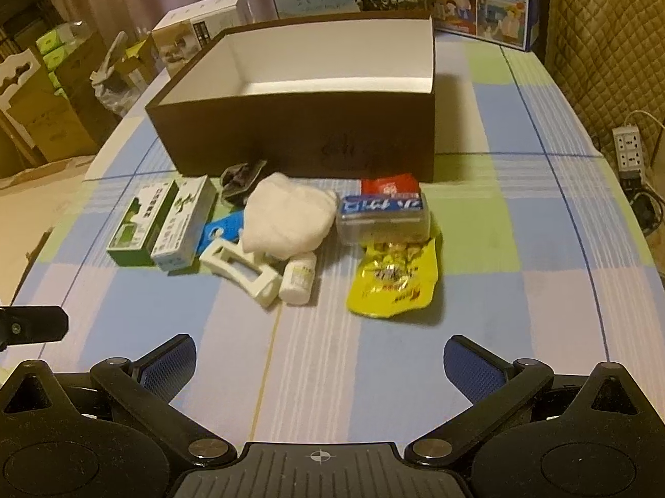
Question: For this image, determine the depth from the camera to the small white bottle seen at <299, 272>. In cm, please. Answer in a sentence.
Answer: The camera sees the small white bottle seen at <299, 272> at a depth of 33.8 centimeters.

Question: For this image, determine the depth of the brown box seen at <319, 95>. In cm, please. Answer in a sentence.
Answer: The camera sees the brown box seen at <319, 95> at a depth of 35.5 centimeters.

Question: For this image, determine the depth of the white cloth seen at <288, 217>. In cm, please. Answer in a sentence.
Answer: The camera sees the white cloth seen at <288, 217> at a depth of 34.3 centimeters.

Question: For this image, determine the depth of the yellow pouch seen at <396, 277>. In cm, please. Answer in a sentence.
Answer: The camera sees the yellow pouch seen at <396, 277> at a depth of 32.8 centimeters.

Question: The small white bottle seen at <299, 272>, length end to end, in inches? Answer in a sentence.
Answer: The physical length of the small white bottle seen at <299, 272> comes to roughly 1.9 inches.

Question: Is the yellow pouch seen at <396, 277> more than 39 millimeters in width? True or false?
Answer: True

